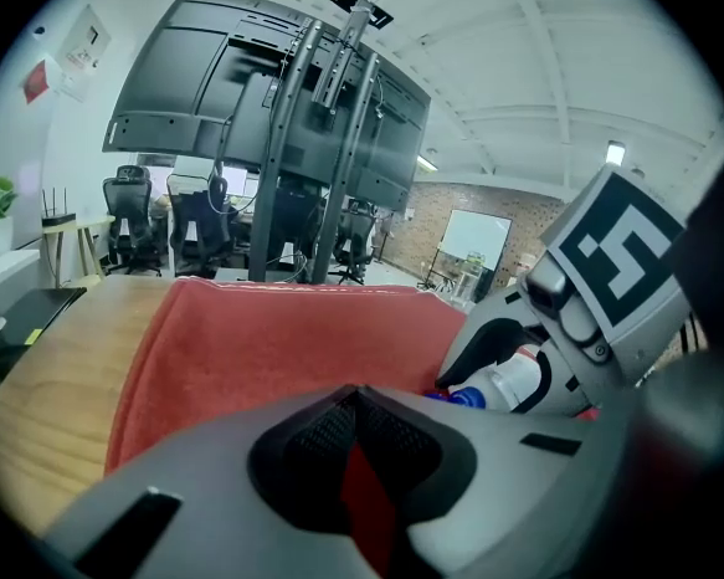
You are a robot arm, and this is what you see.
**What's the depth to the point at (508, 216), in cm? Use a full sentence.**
The estimated depth of the point at (508, 216) from the camera is 326cm.

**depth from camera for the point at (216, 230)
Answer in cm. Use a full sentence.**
The point at (216, 230) has a depth from the camera of 138cm.

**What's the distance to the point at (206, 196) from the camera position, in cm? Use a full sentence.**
Along the camera's viewing axis, the point at (206, 196) is 114cm out.

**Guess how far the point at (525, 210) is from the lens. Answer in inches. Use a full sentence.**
The range from the camera to the point at (525, 210) is 117in.

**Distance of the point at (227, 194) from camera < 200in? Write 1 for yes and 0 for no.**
1

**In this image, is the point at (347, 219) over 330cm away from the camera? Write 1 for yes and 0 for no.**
0

